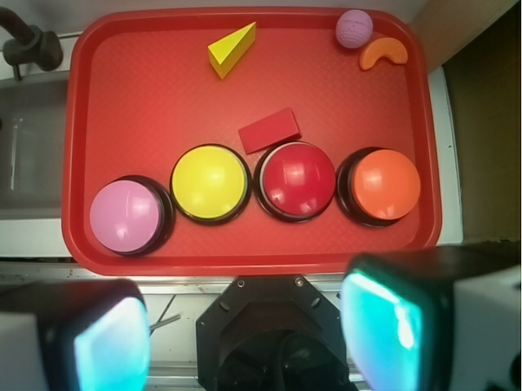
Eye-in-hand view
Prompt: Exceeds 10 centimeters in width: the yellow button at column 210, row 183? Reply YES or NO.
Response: NO

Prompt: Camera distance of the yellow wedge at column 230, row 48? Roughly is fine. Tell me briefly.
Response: Around 28 centimeters.

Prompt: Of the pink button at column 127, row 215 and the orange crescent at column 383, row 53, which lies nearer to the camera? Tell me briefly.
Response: The pink button is closest.

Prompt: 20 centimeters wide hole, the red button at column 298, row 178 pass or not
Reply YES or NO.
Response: YES

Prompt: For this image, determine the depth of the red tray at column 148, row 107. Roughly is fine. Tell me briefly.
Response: I'd estimate 30 centimeters.

